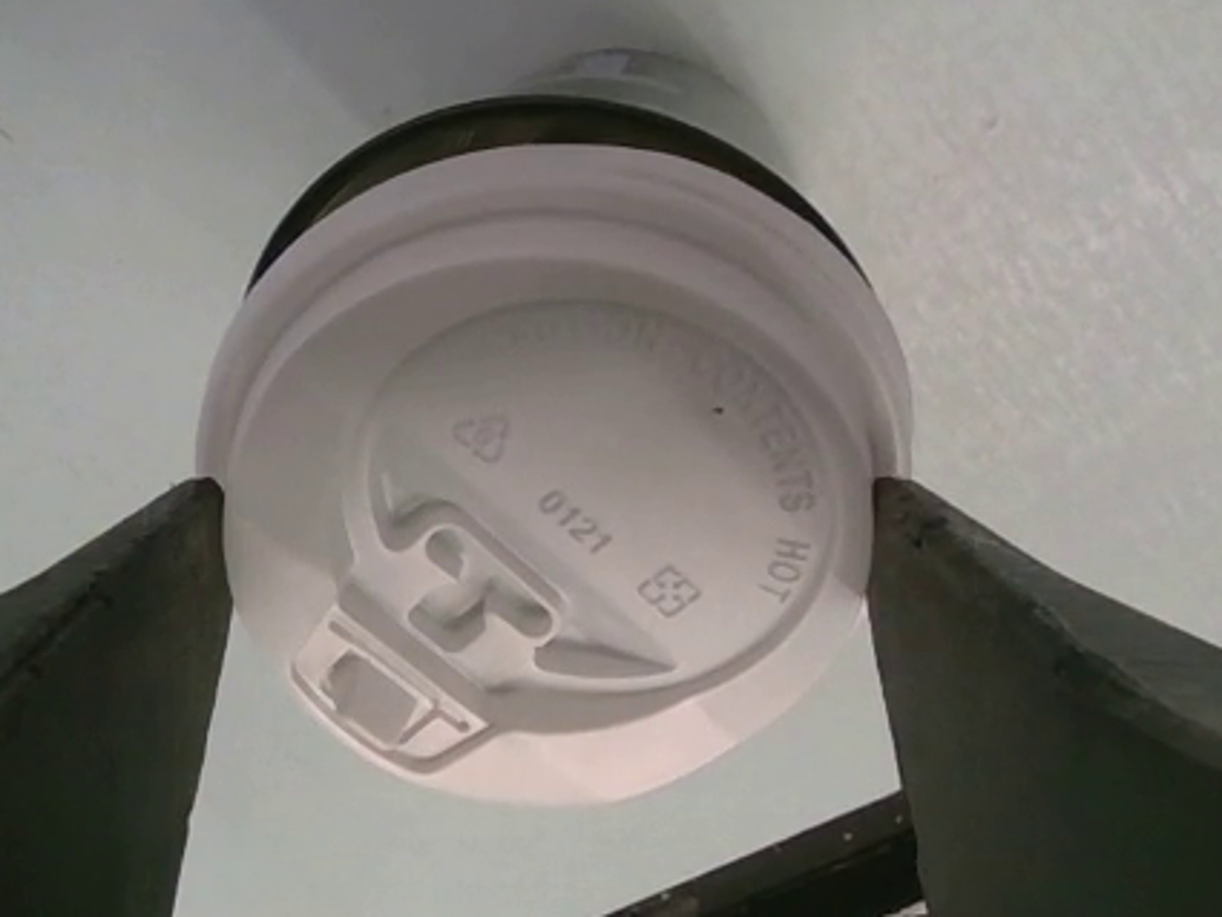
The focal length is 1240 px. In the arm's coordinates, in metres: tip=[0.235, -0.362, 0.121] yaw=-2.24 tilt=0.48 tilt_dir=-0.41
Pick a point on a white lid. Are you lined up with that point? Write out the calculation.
White lid: at (562, 418)
Where the gripper would land: (551, 505)
Error right in the picture ≈ 0.001 m
Error up in the picture ≈ 0.013 m
Picture right, in the arm's axes = (cos(yaw), sin(yaw)) = (cos(-2.24), sin(-2.24)) = (-0.620, -0.784)
Picture up, in the arm's axes = (-sin(yaw), cos(yaw)) = (0.784, -0.620)
Move = error right × picture right + error up × picture up = 0.001 × (-0.620, -0.784) + 0.013 × (0.784, -0.620) = (0.010, -0.009) m
Goal = tip + move = (0.235, -0.362) + (0.010, -0.009) = (0.245, -0.371) m
Distance to move = √(0.010² + (-0.009)²) = 0.013 m
Lined up (within 0.02 m)? 0.013 < 0.02, so yes
